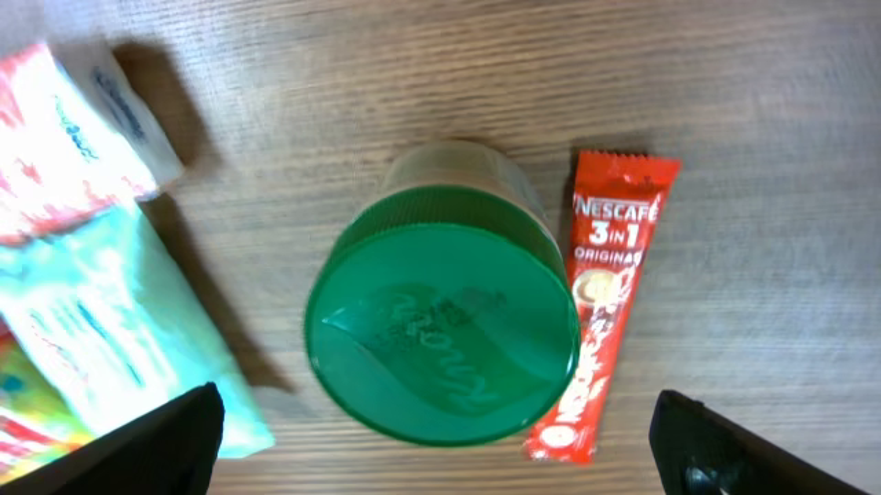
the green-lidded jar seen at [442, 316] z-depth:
10 cm
